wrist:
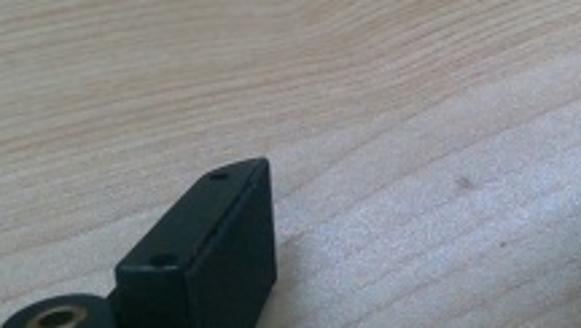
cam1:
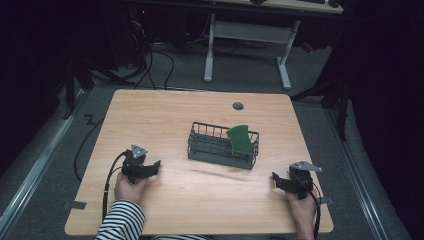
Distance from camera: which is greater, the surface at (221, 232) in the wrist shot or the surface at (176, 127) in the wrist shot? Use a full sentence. When the surface at (221, 232) in the wrist shot and the surface at (176, 127) in the wrist shot are compared by camera distance, the farther is the surface at (176, 127) in the wrist shot.
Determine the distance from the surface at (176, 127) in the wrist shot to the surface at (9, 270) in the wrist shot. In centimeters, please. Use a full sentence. As the crow flies, the surface at (176, 127) in the wrist shot to the surface at (9, 270) in the wrist shot is 4.2 cm.
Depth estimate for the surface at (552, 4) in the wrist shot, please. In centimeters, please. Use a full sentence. The estimated depth of the surface at (552, 4) in the wrist shot from the camera is 13.5 cm.
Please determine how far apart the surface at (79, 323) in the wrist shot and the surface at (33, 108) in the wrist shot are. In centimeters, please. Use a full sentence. A string stretched from the surface at (79, 323) in the wrist shot to the surface at (33, 108) in the wrist shot would measure 8.5 cm.
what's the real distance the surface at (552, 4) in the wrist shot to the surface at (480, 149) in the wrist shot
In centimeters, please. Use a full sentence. Taking depth into account, the surface at (552, 4) in the wrist shot and the surface at (480, 149) in the wrist shot are 4.6 cm apart.
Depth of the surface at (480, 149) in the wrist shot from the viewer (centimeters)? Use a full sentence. The photo places the surface at (480, 149) in the wrist shot at a depth of 12.0 cm.
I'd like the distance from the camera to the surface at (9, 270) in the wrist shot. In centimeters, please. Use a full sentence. The surface at (9, 270) in the wrist shot sits 12.3 cm from the camera.
